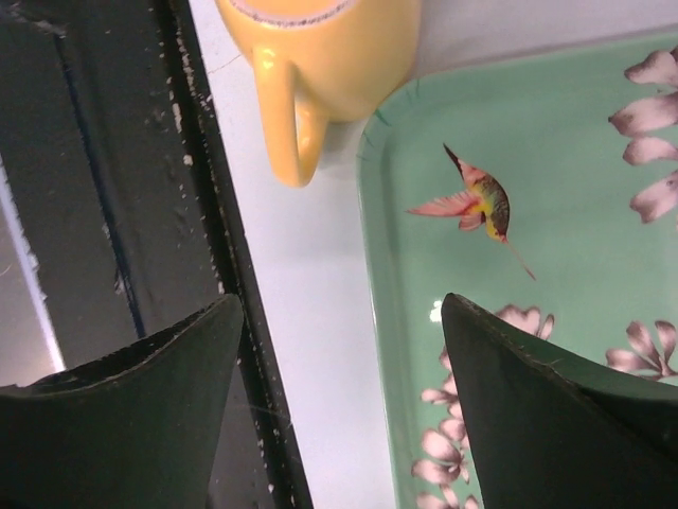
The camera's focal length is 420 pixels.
[request] Which is the more distant of the green flowered tray at column 551, row 159 and the yellow mug at column 317, row 53?
[reply] It would be the green flowered tray.
[request] how far apart the yellow mug at column 317, row 53 and the green flowered tray at column 551, row 159
[reply] They're about 137 mm apart.
[request] Quick check: how far is the point at column 480, row 303 from the point at column 341, row 313?
[reply] Somewhere around 78 mm.
[request] For the point at column 221, row 462 and the point at column 480, row 303, which is farther from the camera?
[reply] The point at column 221, row 462.
[request] How far from the camera would you say the point at column 441, row 371 is?
[reply] It's 235 mm away.
[request] What distance is the point at column 116, row 181 from the camera at?
[reply] It's roughly 243 mm from the lens.
[request] Can you tell how far the point at column 645, row 123 is from the camera?
[reply] The camera is 200 mm from the point at column 645, row 123.
